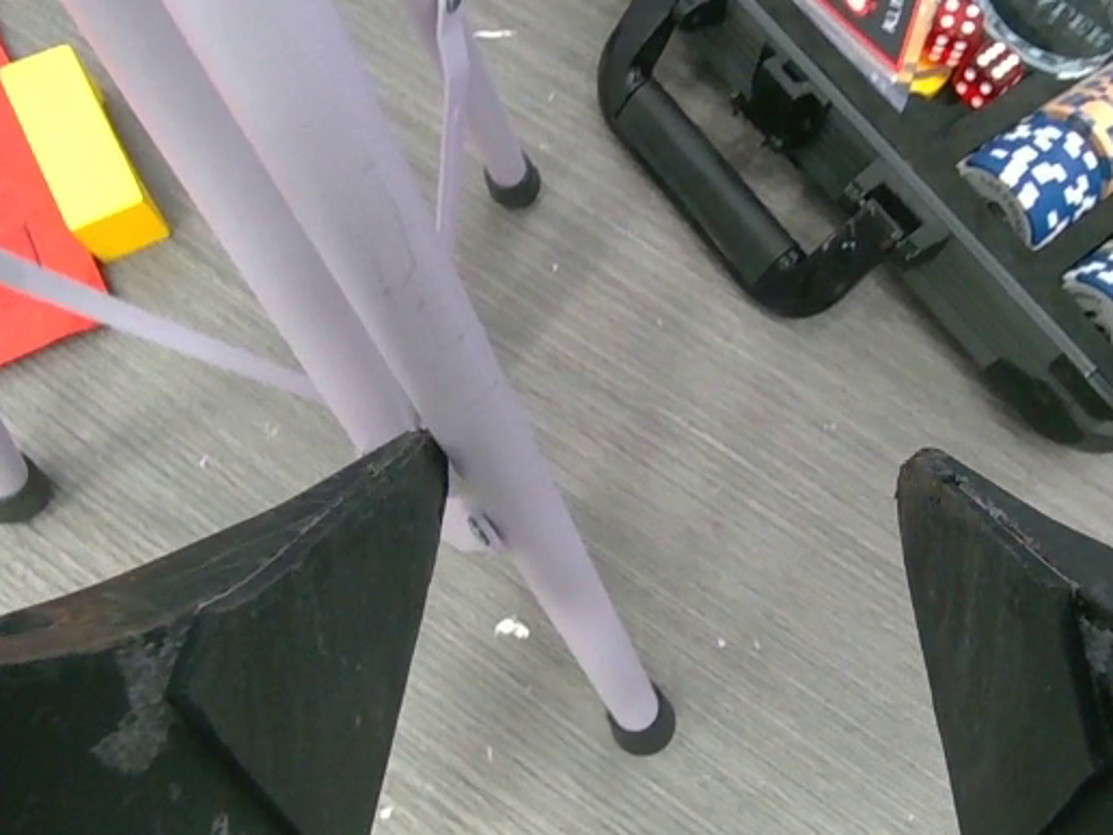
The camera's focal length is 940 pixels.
What's the distance to the yellow-topped toy block near (98,190) from the camera position?
(A) 31 centimeters (B) 4 centimeters (C) 8 centimeters (D) 16 centimeters
A

The yellow-topped toy block near (98,190) less wide than 1 centimeter?
(A) Yes (B) No
B

How long is the yellow-topped toy block near (98,190) please?
(A) 8 centimeters (B) 2 centimeters (C) 4 centimeters (D) 16 centimeters
A

